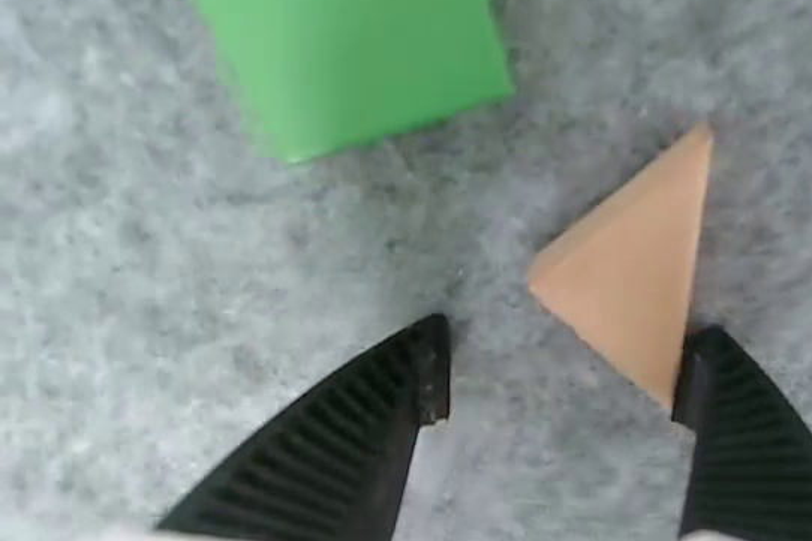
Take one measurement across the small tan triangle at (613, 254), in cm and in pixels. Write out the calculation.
Actual size ≈ 2.4 cm
Edges: (548, 243), (695, 269)
Size in pixels = √((695 − 548)² + (269 − 243)²) = 149 px
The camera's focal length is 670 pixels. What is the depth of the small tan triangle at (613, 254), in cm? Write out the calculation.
Depth = focal length × actual size ÷ size in pixels = 670 × 2.4 ÷ 149 = 10.8 cm
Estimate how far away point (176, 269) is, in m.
0.116
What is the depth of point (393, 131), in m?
0.104
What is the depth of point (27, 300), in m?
0.121
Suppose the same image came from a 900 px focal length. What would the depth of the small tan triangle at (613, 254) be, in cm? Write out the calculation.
Depth = focal length × actual size ÷ size in pixels = 900 × 2.4 ÷ 149 = 14.5 cm
